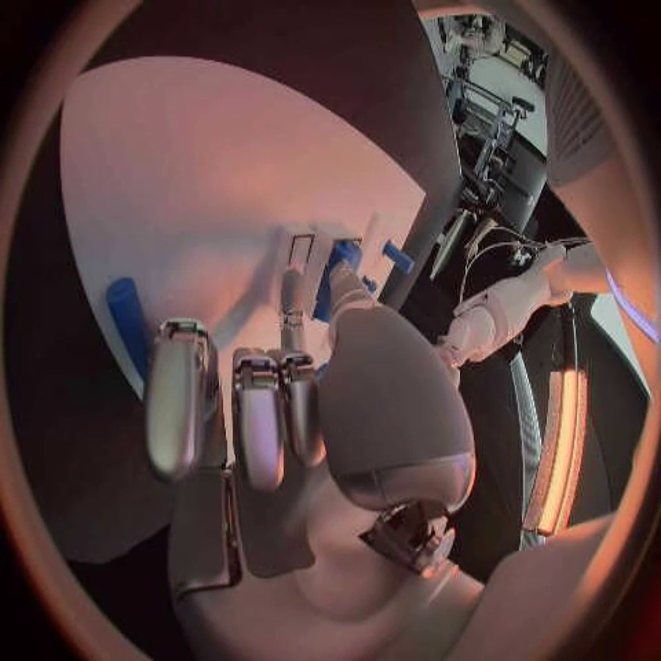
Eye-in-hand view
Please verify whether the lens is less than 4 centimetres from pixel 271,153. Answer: No
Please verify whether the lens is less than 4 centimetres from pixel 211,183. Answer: No
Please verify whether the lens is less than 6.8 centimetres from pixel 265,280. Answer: No
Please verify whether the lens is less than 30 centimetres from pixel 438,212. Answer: No
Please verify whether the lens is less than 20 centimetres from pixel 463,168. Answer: No
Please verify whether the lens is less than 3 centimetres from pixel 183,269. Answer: No
